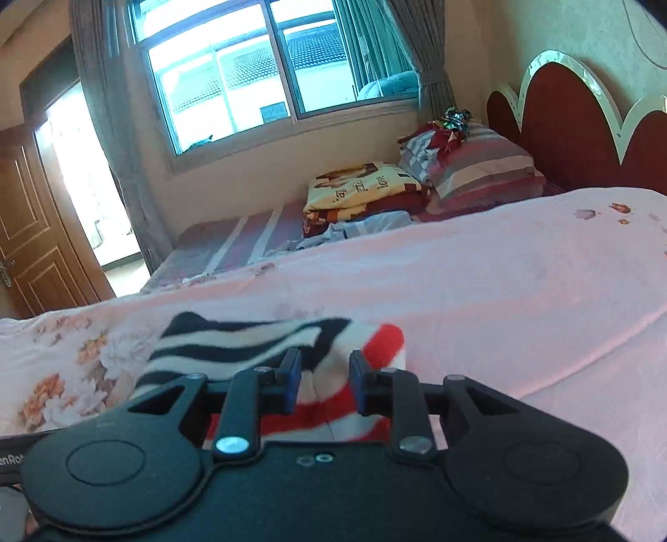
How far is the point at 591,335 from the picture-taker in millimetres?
180

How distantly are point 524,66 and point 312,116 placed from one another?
1.221 meters

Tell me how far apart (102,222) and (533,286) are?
4363mm

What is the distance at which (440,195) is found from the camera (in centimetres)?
109.7

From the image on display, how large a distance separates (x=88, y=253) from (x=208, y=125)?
1.575m

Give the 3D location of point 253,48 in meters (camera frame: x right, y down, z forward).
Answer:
(-0.463, -1.444, 1.466)

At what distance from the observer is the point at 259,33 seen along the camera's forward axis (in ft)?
4.551

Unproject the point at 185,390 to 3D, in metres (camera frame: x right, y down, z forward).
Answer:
(-0.042, 0.031, 0.081)

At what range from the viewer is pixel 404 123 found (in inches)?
62.08

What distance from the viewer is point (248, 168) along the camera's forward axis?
1.691 meters

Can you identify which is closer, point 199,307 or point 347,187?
point 199,307

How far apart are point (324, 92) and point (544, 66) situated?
1.709 m

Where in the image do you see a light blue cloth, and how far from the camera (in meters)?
[367,223], 0.912 meters

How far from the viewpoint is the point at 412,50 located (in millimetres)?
1296

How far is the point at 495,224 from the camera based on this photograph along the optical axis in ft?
1.189

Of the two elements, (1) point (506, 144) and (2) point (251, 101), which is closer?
(1) point (506, 144)

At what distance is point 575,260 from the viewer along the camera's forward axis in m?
0.255

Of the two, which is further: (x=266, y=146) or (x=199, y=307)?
(x=266, y=146)

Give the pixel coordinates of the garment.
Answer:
[234,347]
